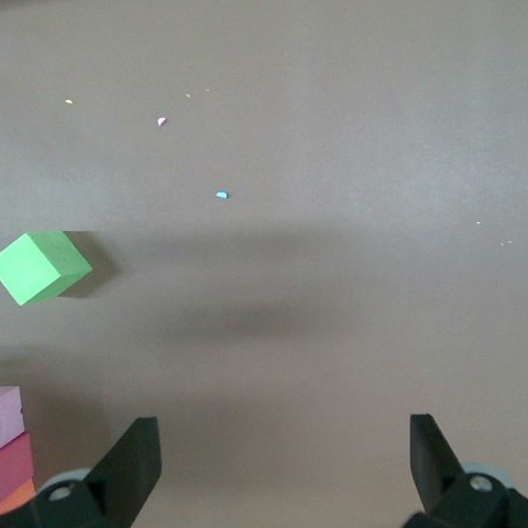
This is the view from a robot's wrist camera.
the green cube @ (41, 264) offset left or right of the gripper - left by 0.277 meters
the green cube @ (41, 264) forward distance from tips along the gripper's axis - 0.294 meters
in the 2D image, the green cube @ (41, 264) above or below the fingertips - above
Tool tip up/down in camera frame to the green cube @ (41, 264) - up
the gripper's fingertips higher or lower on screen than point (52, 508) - higher
